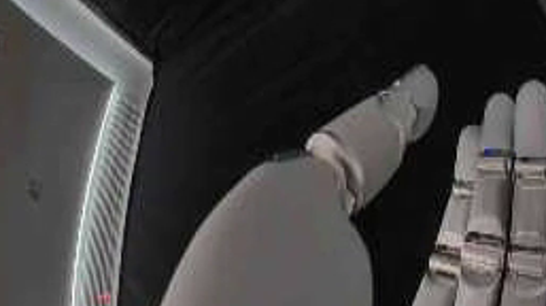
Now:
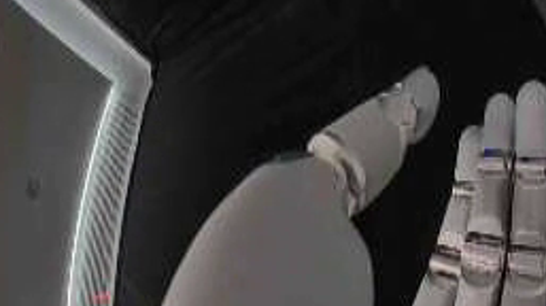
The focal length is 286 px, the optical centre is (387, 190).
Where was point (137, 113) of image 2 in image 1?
[139, 113]
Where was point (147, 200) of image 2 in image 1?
[148, 200]
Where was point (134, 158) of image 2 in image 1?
[136, 158]
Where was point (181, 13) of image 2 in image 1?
[181, 13]
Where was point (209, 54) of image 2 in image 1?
[209, 53]
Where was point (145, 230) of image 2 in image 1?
[146, 230]
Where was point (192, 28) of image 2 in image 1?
[192, 28]
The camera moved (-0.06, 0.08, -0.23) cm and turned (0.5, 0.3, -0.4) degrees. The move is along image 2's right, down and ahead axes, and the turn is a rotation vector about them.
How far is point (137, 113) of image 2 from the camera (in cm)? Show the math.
Match in image 1: (139, 113)
Lens distortion: too large to triangulate
Estimated depth ≈ 118.1 cm
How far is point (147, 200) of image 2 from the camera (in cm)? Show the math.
Match in image 1: (148, 200)
Lens distortion: too large to triangulate
Estimated depth ≈ 105.3 cm
